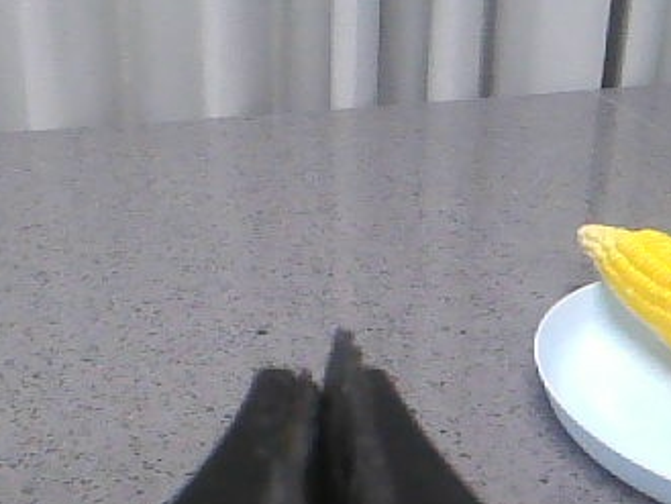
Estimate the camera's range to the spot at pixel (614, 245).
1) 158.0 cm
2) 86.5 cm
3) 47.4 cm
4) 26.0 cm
3

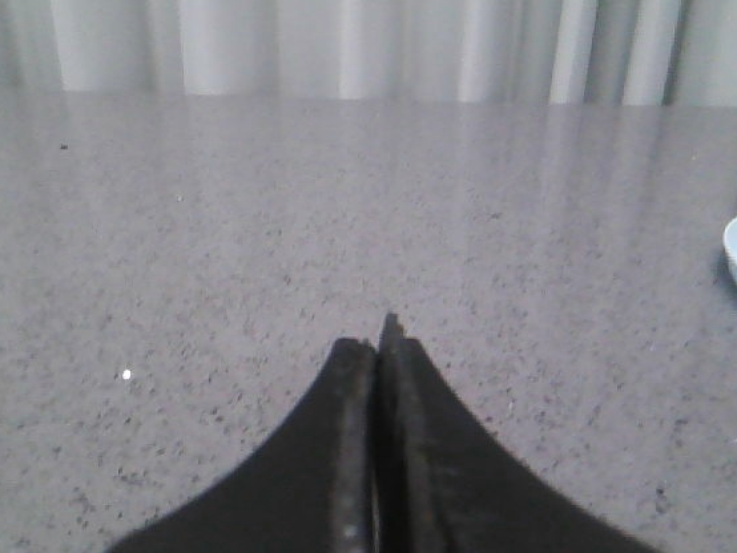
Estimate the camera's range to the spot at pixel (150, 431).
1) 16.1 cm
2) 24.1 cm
2

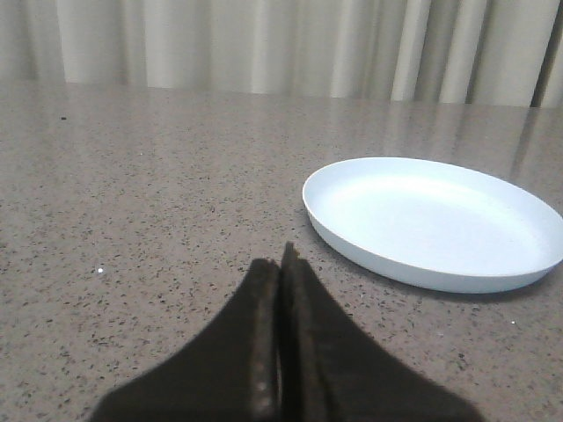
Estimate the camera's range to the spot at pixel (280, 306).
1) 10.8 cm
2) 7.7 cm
1

